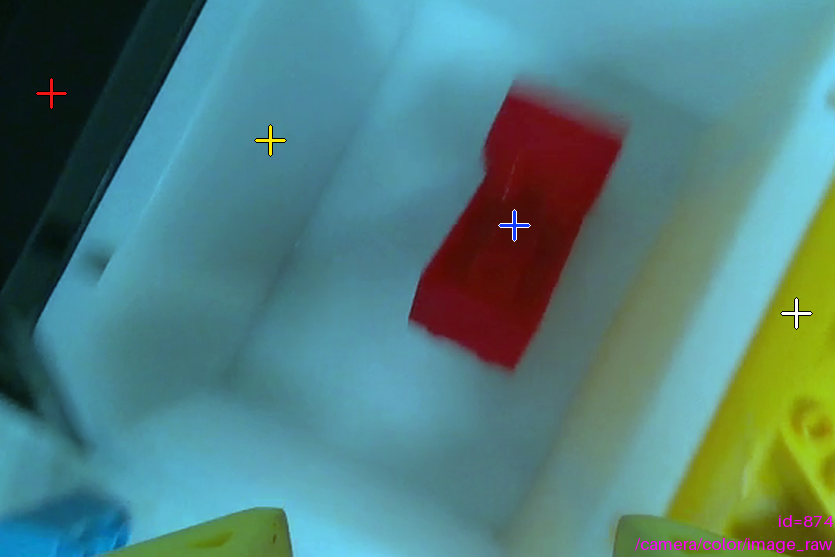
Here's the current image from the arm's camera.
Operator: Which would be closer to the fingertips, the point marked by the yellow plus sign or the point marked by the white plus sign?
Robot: the point marked by the white plus sign
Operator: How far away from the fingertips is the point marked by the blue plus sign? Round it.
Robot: 9 centimetres
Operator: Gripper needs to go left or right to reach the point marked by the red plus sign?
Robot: left
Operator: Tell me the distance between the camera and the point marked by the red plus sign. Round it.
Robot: 20 centimetres
